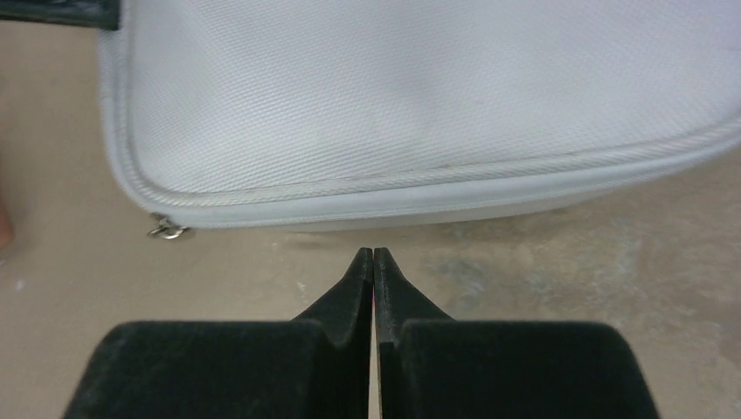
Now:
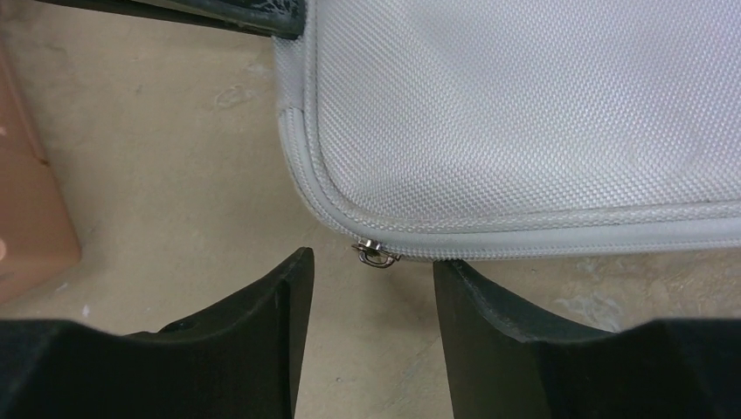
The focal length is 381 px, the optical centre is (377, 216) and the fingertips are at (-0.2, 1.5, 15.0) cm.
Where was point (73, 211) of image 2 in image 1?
[6, 195]
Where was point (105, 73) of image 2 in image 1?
[25, 66]
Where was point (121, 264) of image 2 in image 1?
[47, 241]
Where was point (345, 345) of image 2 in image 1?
[236, 309]
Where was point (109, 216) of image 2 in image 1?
[35, 199]
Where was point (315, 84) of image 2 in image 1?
[129, 72]
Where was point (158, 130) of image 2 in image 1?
[73, 118]
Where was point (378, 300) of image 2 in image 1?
[265, 268]
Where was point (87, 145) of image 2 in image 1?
[15, 134]
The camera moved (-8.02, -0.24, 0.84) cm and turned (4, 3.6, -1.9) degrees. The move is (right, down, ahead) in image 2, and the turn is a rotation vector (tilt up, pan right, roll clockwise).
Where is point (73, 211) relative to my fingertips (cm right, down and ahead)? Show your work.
Same point in image 1: (6, 195)
Lens distortion: small
Corrected for the turn = (6, 195) rotated by (-4, -3.6, 1.9) degrees = (-42, 208)
Parallax in x = -42 - 73 = -115 px
Pixels from centre = -42 - 377 = -419 px
Depth = (focal length * move right - pixels from centre * move ahead) / parallax = (381 * (-8.02) - (-419) * 0.84) / (-115) = (-3055.62 - (-351.96)) / (-115) = -2703.66 / (-115) = 23.5 cm
Right of the camera: about -19.0 cm
Down from the camera: about -0.3 cm
From the fingertips = (right, down, depth) - fingertips = (-19.0, -0.3, 23.5) - (-0.2, 1.5, 15.0) = (-18.8, -1.8, 8.5) cm
Between the fingers? no
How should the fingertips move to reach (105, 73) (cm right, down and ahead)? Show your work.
Same point in image 1: (25, 66)
Lens distortion: small
Corrected for the turn = (25, 66) rotated by (-4, -3.6, 1.9) degrees = (-7, 75)
Parallax in x = -7 - 105 = -112 px
Pixels from centre = -7 - 377 = -384 px
Depth = (focal length * move right - pixels from centre * move ahead) / parallax = (381 * (-8.02) - (-384) * 0.84) / (-112) = (-3055.62 - (-322.56)) / (-112) = -2733.06 / (-112) = 24.4 cm
Right of the camera: about -17.7 cm
Down from the camera: about -9.3 cm
From the fingertips = (right, down, depth) - fingertips = (-17.7, -9.3, 24.4) - (-0.2, 1.5, 15.0) = (-17.5, -10.8, 9.4) cm
Between the fingers? no
